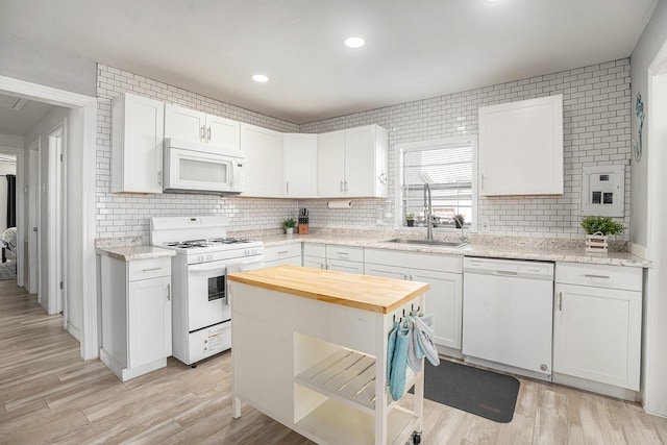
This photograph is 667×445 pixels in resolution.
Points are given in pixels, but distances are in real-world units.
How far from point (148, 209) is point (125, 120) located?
2.80ft

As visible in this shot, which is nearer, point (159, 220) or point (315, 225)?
point (159, 220)

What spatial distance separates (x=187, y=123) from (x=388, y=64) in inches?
74.7

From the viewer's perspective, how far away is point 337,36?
2.50 metres

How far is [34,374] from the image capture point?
2709mm

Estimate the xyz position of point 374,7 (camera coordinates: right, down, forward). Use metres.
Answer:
(0.25, -1.31, 2.13)

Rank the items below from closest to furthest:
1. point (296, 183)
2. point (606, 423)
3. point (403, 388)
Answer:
point (403, 388)
point (606, 423)
point (296, 183)

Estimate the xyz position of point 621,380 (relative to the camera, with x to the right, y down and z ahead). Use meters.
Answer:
(1.91, 1.05, 2.32)

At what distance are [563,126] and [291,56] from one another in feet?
7.88

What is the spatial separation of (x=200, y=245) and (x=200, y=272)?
12.0 inches

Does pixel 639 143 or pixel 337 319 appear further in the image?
pixel 639 143

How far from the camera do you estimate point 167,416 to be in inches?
85.4

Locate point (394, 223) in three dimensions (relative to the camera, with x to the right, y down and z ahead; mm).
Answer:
(719, 12, 4125)

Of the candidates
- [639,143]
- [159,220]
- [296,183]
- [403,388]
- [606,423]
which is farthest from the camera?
[296,183]

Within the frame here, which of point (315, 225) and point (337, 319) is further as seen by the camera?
point (315, 225)

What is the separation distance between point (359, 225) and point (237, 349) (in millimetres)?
2618

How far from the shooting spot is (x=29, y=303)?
4.59m

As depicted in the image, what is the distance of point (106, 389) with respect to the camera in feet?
8.20

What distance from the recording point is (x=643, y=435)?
1.97 metres

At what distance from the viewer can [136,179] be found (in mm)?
2928

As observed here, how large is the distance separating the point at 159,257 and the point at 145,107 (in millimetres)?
1291

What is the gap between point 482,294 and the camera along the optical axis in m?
2.79

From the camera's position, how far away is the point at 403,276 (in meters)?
3.21
